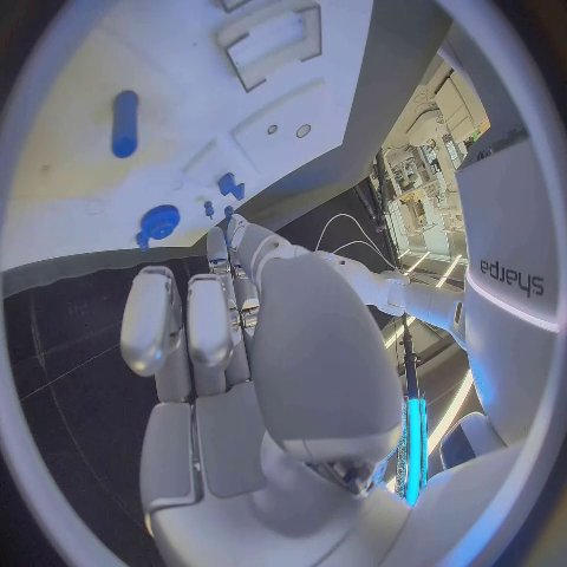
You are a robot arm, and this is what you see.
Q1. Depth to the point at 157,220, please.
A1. Around 18.2 cm.

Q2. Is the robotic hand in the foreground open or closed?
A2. The hand appears to be partly open, with its fingers extended and not clenched into a fist.

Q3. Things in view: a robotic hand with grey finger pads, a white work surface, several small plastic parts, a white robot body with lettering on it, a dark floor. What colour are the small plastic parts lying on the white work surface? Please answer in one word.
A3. Blue

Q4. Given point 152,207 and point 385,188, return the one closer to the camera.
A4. Point 152,207 is closer to the camera.

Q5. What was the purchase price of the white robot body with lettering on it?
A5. The purchase price of the robot cannot be determined from the photo.

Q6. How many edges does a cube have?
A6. A cube has twelve edges.

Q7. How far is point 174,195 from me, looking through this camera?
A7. Roughly 18.1 cm.

